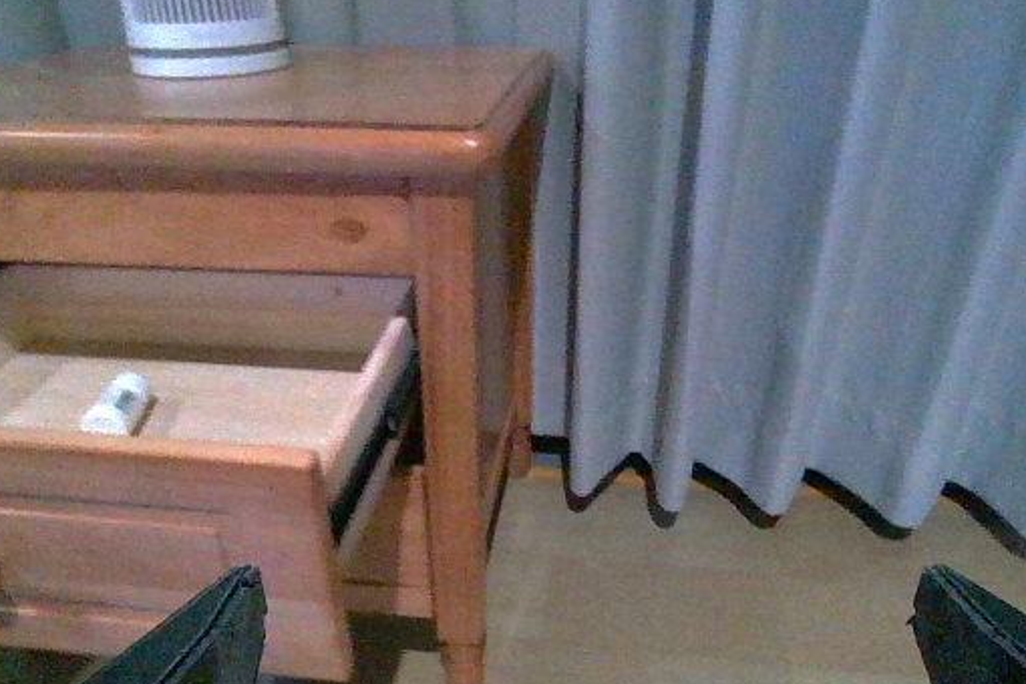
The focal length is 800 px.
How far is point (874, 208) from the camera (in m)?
0.76
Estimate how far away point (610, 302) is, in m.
0.87
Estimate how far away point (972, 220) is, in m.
0.76
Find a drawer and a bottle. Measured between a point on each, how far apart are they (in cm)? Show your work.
Drawer: pixel (117, 505), depth ≈ 37.7 cm
Bottle: pixel (117, 403), depth ≈ 52.0 cm
Gap in the image plane ≈ 8.8 cm
Depth gap = 52.0 − 37.7 = 14.3 cm
Straight-line distance = √(gap in the image plane² + depth gap²) = √(8.8² + 14.3²) = 16.8 cm
